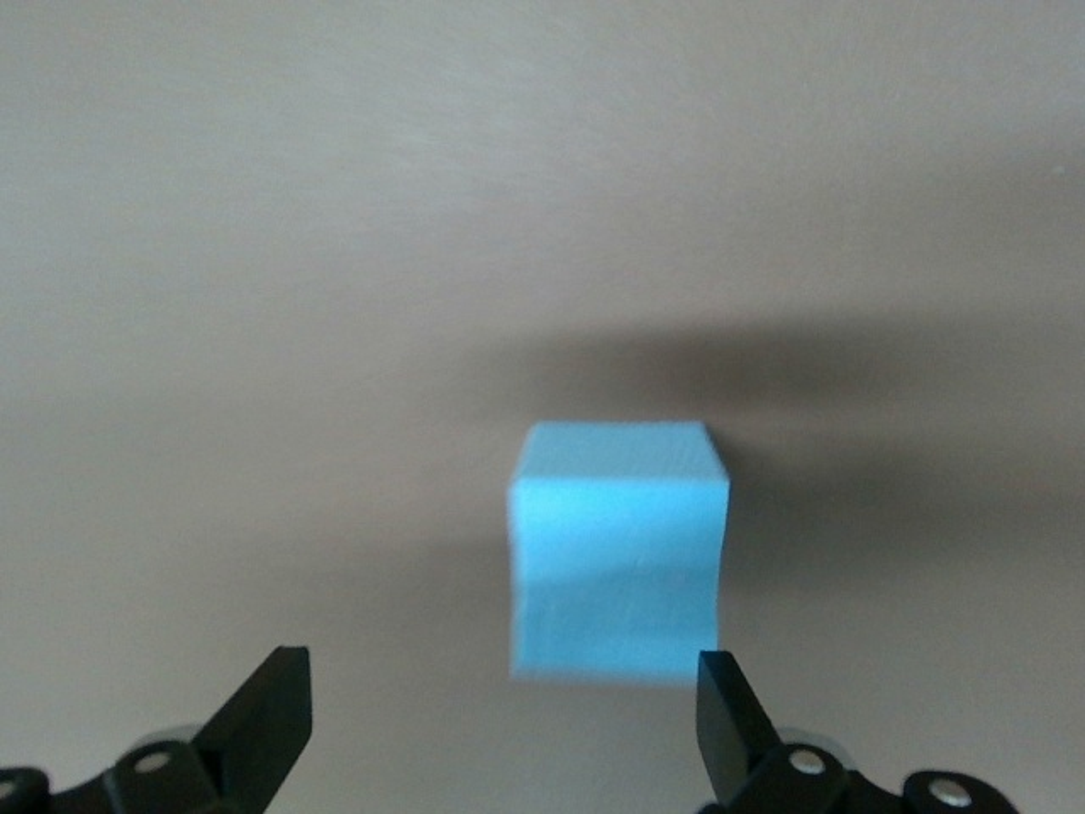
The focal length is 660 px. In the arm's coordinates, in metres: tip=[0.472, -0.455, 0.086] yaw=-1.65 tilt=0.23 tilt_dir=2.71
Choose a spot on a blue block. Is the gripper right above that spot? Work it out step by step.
Blue block: at (616, 504)
Going straight down, the gripper lands at: (510, 642)
Gap right in the picture ≈ 0.027 m
Gap up in the picture ≈ 0.037 m
Picture right, in the arm's axes = (cos(yaw), sin(yaw)) = (cos(-1.65), sin(-1.65)) = (-0.079, -0.997)
Picture up, in the arm's axes = (-sin(yaw), cos(yaw)) = (0.997, -0.079)
Move = gap right × picture right + gap up × picture up = 0.027 × (-0.079, -0.997) + 0.037 × (0.997, -0.079) = (0.035, -0.030) m
New position = tip + move = (0.472, -0.455) + (0.035, -0.030) = (0.507, -0.485) m
Distance to move = √(0.035² + (-0.030)²) = 0.046 m
Lined up (within 0.02 m)? 0.046 ≥ 0.02, so no
